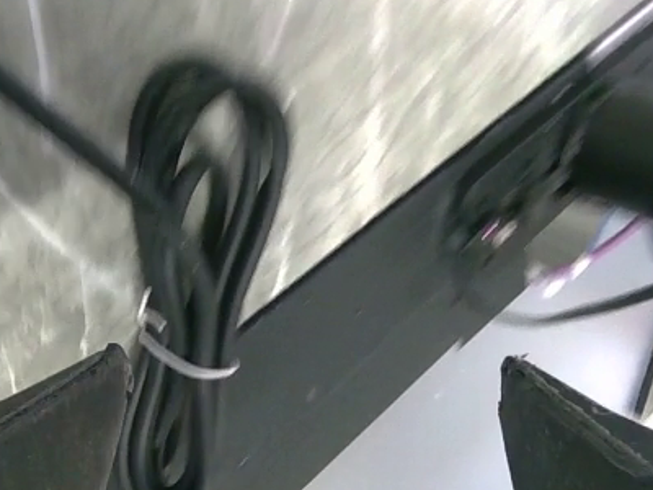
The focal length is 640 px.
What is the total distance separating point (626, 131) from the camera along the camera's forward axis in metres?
0.32

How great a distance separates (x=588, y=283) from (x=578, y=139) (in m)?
0.17

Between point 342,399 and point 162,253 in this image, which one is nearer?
point 162,253

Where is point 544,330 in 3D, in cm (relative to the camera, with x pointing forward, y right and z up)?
(45.5, 15.8, -6.2)

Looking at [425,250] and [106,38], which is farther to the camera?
[425,250]

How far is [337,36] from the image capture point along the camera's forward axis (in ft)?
0.78

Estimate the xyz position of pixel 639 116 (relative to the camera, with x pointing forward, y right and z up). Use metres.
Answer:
(0.324, 0.159, 0.065)

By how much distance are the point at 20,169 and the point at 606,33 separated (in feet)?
1.01

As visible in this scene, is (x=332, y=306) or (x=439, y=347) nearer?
(x=332, y=306)

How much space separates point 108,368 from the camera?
0.14 meters

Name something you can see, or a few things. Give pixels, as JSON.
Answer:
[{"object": "coiled black cord", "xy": [198, 247]}]

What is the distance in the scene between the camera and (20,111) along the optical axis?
167 mm

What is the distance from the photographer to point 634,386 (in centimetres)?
65.9

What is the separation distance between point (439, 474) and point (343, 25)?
1.059ft

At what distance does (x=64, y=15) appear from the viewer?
6.99 inches

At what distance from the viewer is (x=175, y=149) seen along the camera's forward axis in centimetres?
20.2

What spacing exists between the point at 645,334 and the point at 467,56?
44.2 cm

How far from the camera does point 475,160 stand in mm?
321
